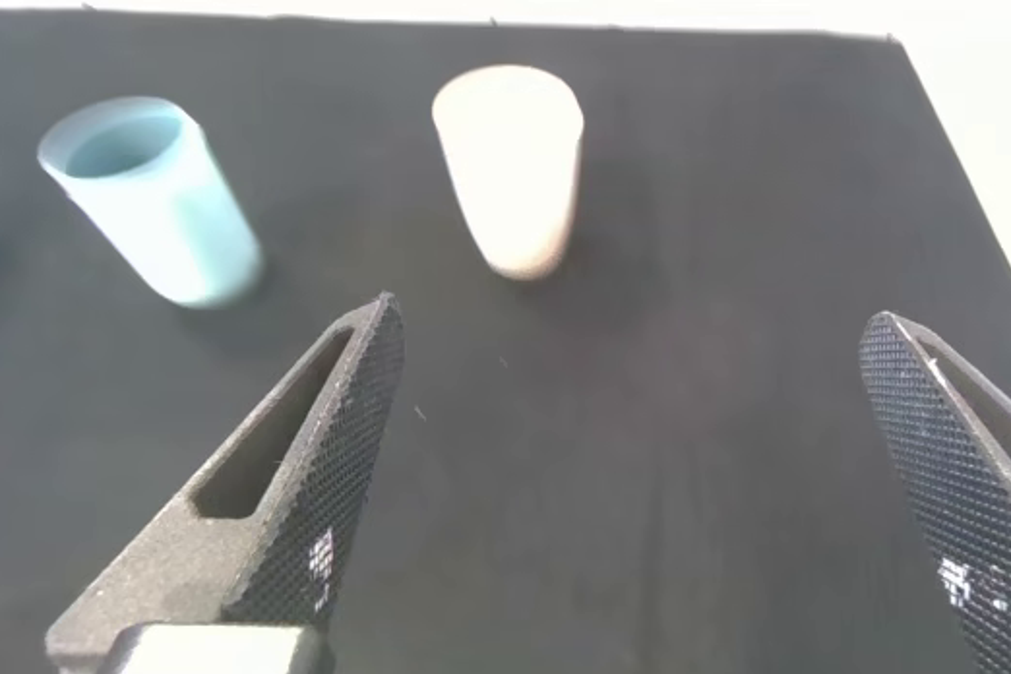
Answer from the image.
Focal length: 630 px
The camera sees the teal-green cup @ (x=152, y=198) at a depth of 32.9 cm.
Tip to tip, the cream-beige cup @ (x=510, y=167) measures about 12.6 cm.
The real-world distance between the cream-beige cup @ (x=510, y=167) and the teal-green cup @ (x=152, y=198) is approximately 19.0 cm.
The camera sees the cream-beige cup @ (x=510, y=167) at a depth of 33.9 cm.
